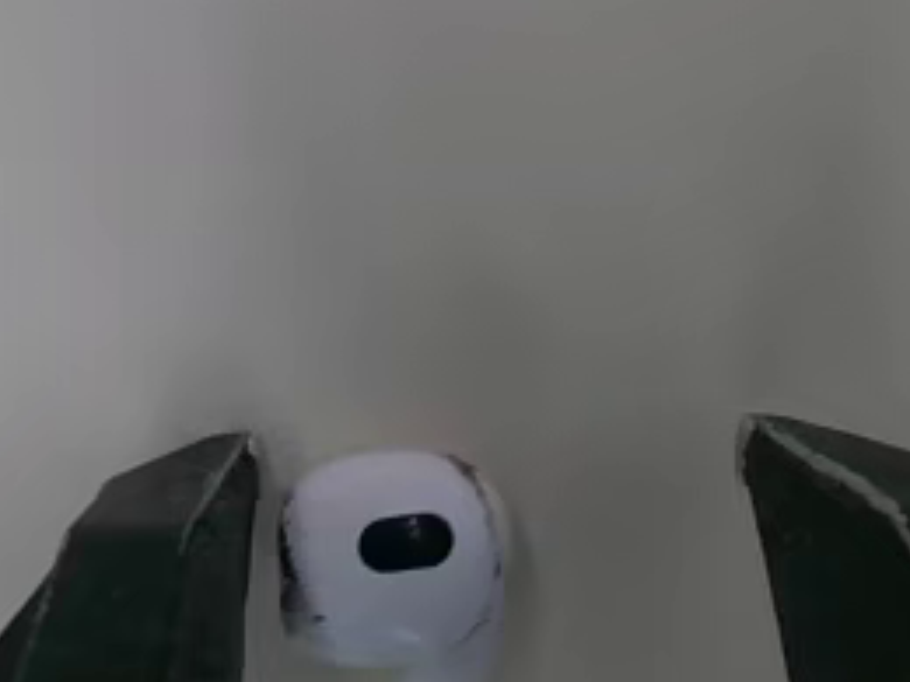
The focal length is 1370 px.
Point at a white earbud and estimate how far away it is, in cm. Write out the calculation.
Position in the image: (397, 540)
Opposite edges: (309, 652), (495, 652)
Size in the image = 495 − 309 = 186 px
True size ≈ 1.5 cm
Distance from the camera = focal length × true size / size in the image = 1370 × 1.5 / 186 = 11.0 cm
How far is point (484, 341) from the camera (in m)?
0.103
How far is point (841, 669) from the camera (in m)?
0.084
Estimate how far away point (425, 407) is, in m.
0.104
